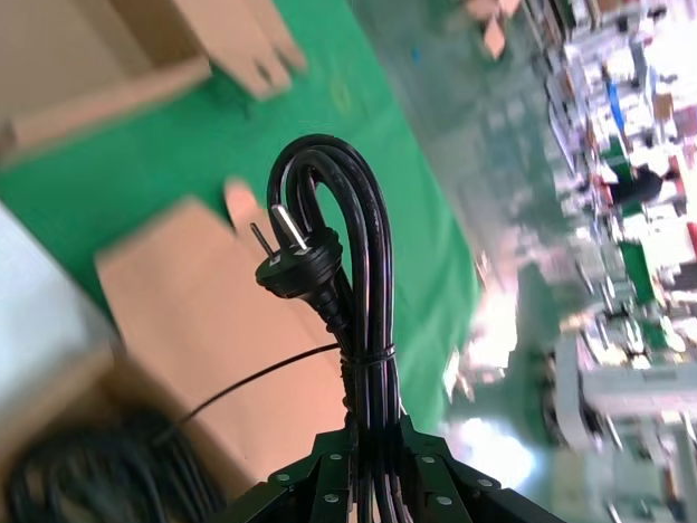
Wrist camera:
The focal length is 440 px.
(1) quick check: pixel (551, 279) or pixel (254, 123) closer to cam?
Solution: pixel (254, 123)
(2) Say whether pixel (340, 323) is located less than 0.054 metres from the camera that shot this.
Solution: no
(3) Say whether pixel (657, 399) sits closer to the lens than pixel (694, 66) does.
Solution: yes
